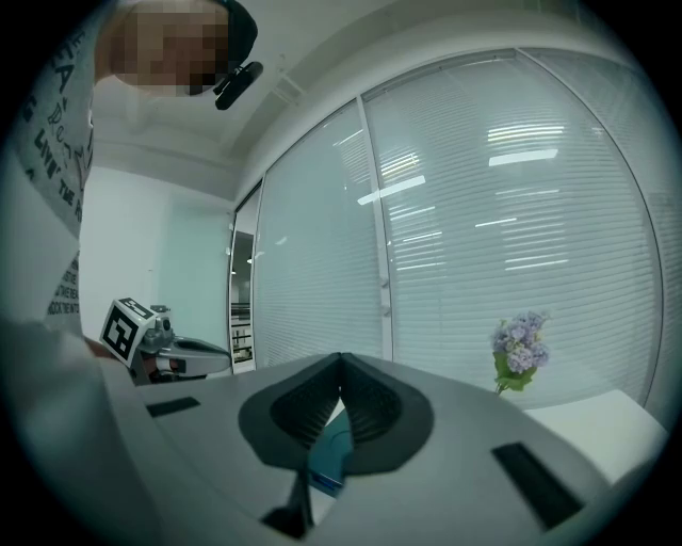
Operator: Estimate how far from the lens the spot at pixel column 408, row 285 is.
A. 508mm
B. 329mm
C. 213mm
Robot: A
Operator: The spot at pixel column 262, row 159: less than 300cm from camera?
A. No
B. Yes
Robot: B
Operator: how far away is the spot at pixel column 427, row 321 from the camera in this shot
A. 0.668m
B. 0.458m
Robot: B
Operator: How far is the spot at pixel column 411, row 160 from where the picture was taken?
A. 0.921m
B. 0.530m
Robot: B
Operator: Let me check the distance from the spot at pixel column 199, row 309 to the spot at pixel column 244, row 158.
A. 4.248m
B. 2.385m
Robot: B
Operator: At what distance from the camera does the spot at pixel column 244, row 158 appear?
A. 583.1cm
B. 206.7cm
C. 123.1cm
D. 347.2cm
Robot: B
